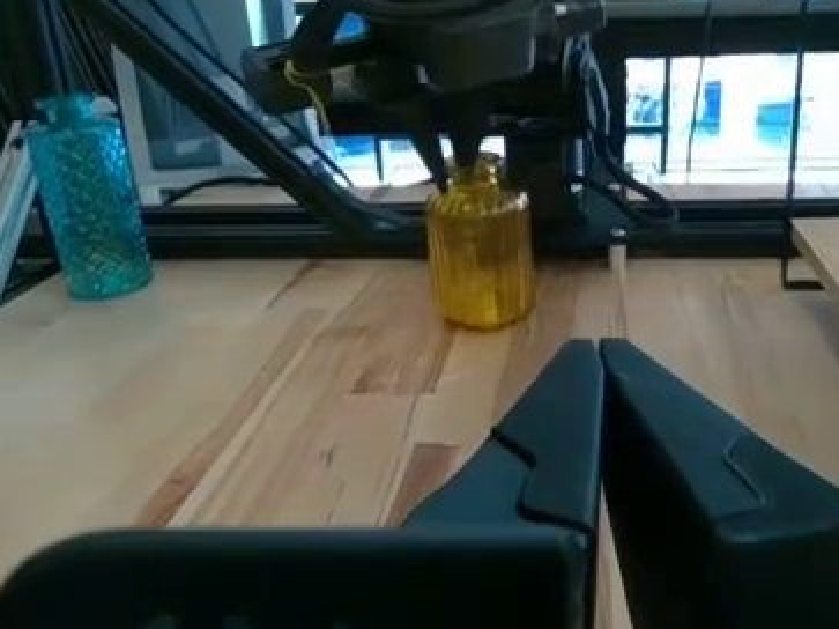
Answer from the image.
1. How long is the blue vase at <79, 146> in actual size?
~13.5 cm
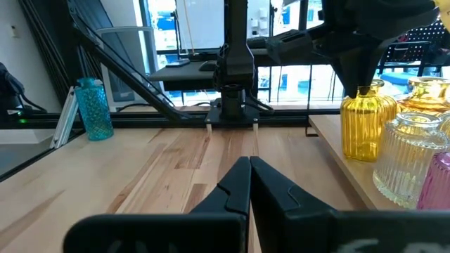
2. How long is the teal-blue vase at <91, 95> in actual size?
~13.7 cm
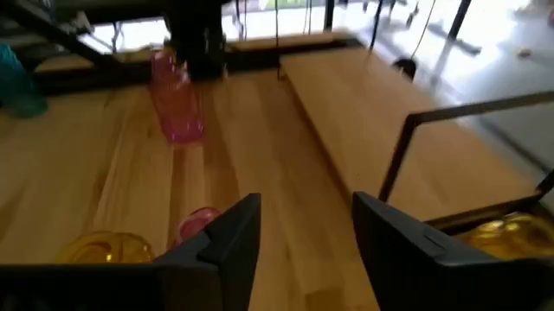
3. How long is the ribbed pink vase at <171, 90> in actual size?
~13.3 cm
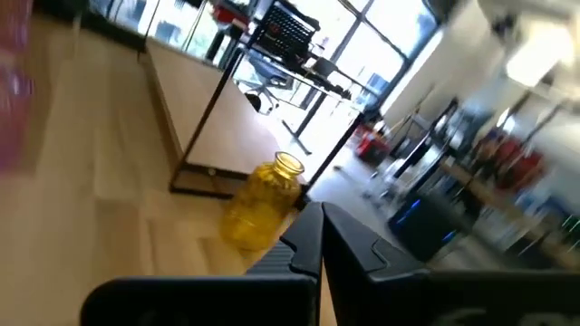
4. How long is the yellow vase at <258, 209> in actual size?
~11.8 cm
